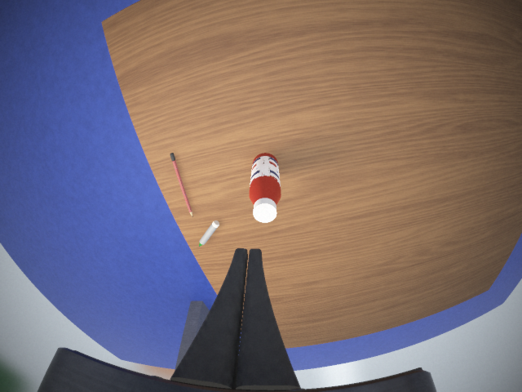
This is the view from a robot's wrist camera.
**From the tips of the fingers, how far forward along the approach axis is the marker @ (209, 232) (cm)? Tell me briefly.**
Depth-wise, along the approach, the marker @ (209, 232) lies in front of the fingers by 30.9 cm.

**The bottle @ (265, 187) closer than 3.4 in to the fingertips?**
No

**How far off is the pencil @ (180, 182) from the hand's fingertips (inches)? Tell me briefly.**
The pencil @ (180, 182) is located 14.2 in from the end effector's fingertips.

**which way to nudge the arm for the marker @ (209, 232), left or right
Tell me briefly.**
To grasp the marker @ (209, 232), the jaws have to slide left.

